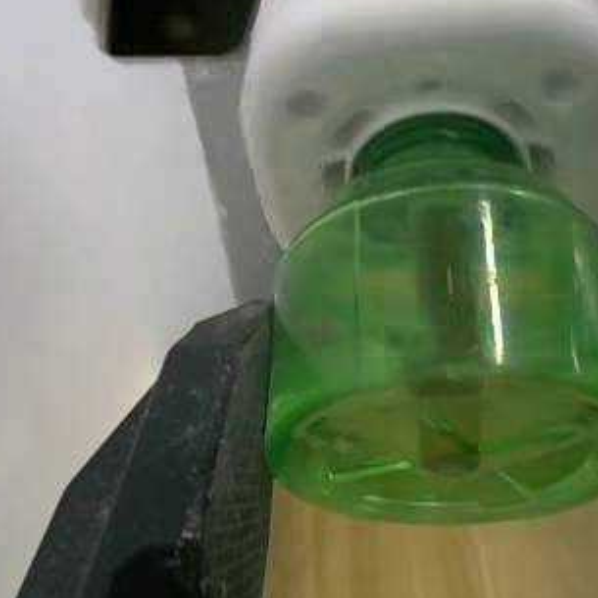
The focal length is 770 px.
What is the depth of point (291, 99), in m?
0.102
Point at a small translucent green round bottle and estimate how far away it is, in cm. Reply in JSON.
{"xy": [455, 371], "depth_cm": 7.5}
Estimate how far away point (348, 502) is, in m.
0.094
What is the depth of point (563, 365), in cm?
7.6
